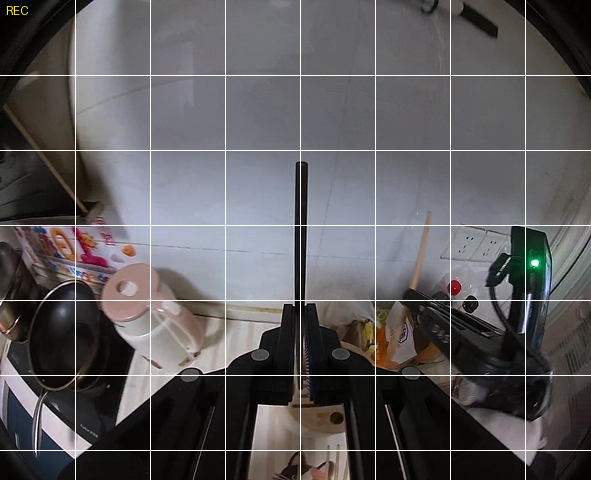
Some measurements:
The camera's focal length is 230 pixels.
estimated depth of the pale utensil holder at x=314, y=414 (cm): 24
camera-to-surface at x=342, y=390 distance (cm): 7
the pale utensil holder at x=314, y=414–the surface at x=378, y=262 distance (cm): 29
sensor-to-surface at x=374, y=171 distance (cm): 29
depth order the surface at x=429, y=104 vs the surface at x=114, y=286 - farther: surface at x=114, y=286
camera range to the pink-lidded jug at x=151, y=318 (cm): 31
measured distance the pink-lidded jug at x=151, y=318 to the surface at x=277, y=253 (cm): 25
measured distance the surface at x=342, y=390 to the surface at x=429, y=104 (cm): 32
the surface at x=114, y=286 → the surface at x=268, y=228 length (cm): 30
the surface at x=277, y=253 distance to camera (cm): 40
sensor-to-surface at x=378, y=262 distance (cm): 42
